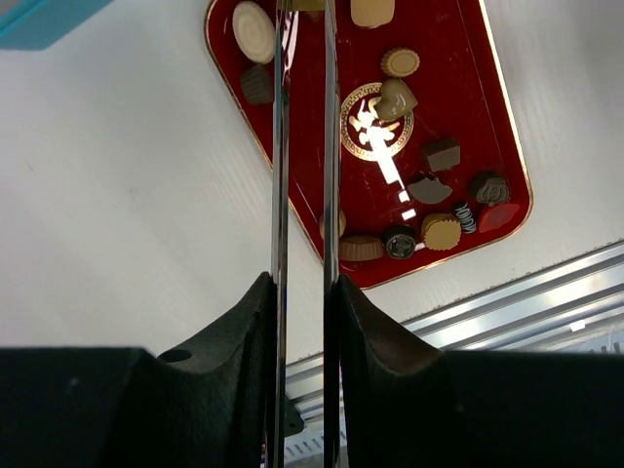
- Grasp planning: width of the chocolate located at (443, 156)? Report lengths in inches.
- approx. 0.9 inches
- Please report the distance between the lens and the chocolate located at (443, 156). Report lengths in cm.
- approx. 26.8 centimeters
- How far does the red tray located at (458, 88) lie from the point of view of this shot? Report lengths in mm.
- approx. 266 millimeters
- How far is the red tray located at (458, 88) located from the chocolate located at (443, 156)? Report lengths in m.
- approx. 0.049 meters
